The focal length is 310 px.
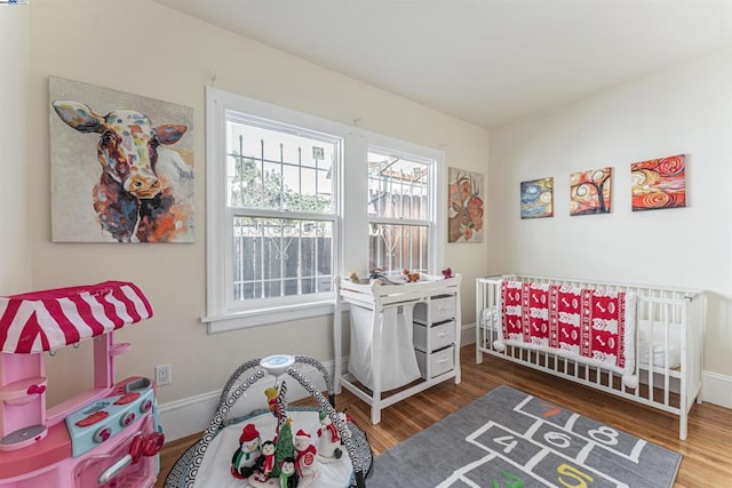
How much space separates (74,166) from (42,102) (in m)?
0.31

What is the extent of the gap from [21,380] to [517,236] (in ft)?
11.8

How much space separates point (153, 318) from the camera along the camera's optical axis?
1690mm

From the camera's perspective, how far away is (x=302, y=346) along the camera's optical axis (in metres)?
2.21

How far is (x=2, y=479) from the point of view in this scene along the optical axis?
35.4 inches

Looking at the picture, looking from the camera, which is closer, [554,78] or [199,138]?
[199,138]

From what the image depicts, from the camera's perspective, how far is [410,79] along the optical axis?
8.00 feet

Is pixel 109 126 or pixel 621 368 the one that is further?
pixel 621 368

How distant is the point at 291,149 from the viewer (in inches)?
87.8

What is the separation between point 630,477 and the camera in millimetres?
1447

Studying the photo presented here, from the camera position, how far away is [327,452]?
1.52 metres

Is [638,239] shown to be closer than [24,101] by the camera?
No

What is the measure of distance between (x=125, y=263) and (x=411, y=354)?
1.84 meters

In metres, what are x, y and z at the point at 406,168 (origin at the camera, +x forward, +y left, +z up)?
(2.92, -0.39, 0.72)

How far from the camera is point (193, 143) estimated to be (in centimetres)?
179

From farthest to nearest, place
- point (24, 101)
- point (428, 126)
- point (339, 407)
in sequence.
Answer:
point (428, 126) > point (339, 407) > point (24, 101)

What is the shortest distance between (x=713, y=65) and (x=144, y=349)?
4032 millimetres

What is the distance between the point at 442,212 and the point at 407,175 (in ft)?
1.69

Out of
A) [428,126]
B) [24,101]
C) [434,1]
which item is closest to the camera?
[24,101]

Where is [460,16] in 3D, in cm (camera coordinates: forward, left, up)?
(175, -54, 130)

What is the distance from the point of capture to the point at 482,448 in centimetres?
165

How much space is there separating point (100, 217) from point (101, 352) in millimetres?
663

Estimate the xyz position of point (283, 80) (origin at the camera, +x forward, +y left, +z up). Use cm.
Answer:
(211, 57, 112)
